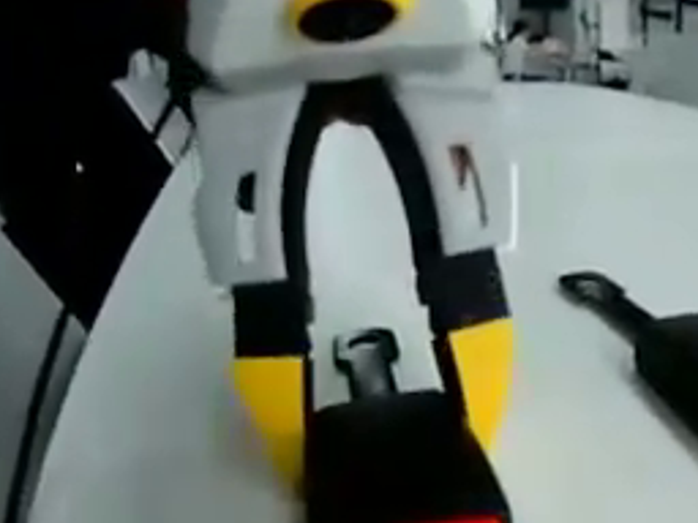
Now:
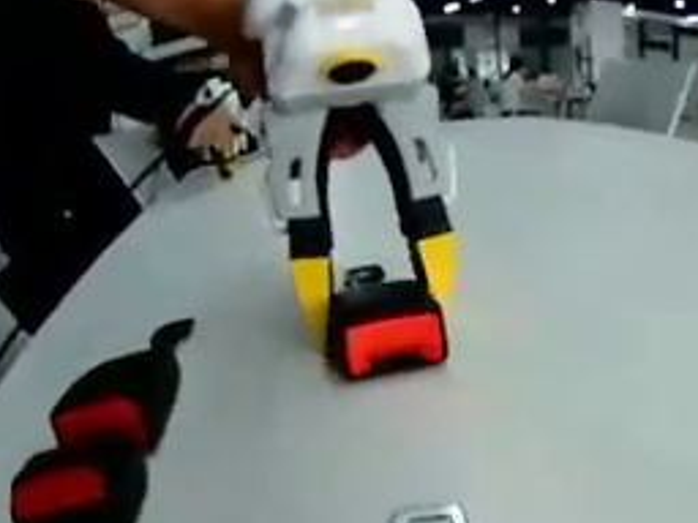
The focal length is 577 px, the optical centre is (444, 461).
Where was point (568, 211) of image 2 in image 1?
out of view
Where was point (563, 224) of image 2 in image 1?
out of view
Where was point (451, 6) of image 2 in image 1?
out of view
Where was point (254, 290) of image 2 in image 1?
hidden
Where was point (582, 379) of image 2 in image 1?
out of view
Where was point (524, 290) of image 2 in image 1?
out of view
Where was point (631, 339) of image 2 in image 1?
out of view
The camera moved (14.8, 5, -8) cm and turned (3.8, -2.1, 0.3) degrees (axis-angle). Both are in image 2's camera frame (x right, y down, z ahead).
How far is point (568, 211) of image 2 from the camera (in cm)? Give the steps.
Match in image 1: out of view, so can't triangulate
Depth by eye ≈ 51.1 cm
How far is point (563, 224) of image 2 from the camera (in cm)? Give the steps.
Match in image 1: out of view, so can't triangulate
Depth by eye ≈ 46.9 cm
